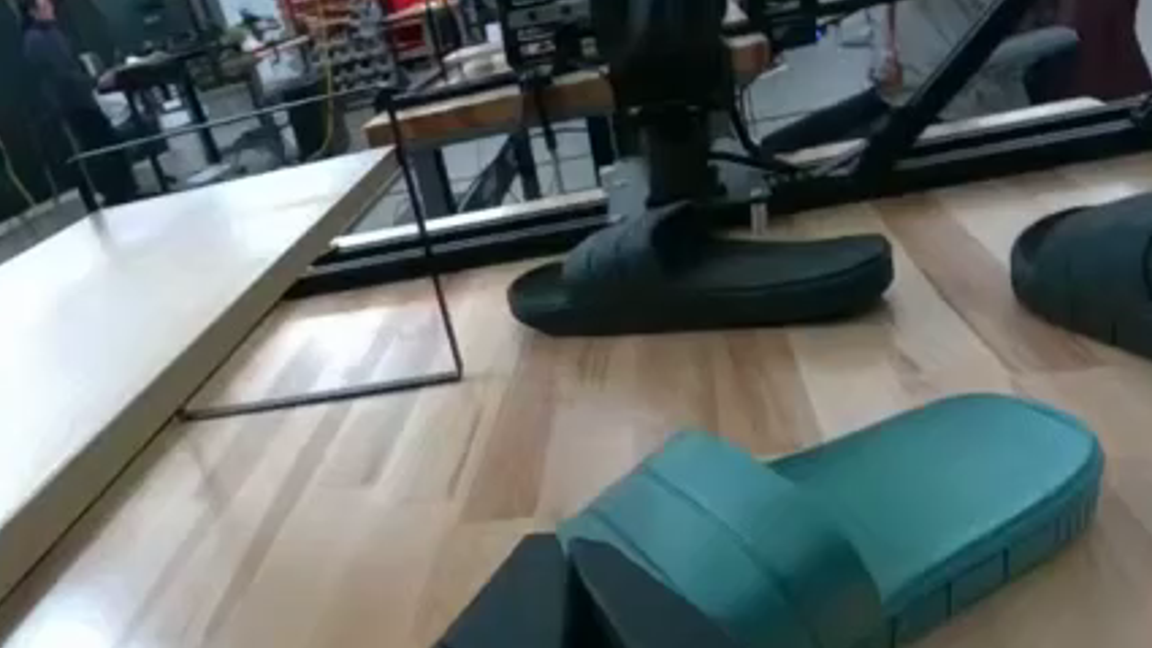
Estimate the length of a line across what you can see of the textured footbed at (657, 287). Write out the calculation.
Actual span ≈ 24.2 cm
Opposite edges: (510, 296), (889, 274)
Span in the image = √((889 − 510)² + (296 − 274)²) = 380 px
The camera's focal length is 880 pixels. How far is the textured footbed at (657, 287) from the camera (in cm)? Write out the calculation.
Depth = focal length × actual span ÷ span in the image = 880 × 24.2 ÷ 380 = 56.0 cm
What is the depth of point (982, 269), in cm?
53.4
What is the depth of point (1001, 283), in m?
0.514
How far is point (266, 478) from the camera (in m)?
0.516
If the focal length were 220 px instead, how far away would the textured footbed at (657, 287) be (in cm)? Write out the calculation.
Depth = focal length × actual span ÷ span in the image = 220 × 24.2 ÷ 380 = 14.0 cm
